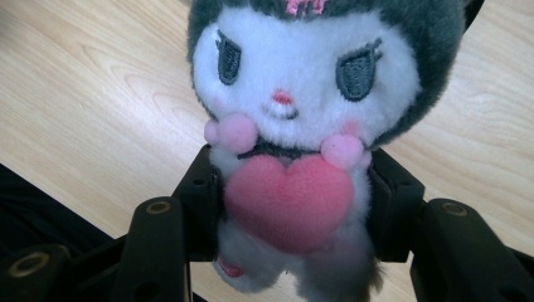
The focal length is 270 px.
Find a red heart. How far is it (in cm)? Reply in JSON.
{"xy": [287, 204], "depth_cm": 7.1}
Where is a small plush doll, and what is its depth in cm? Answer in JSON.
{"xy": [319, 72], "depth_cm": 6.6}
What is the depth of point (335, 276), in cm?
7.4
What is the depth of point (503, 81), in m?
0.22
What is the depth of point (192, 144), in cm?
24.2
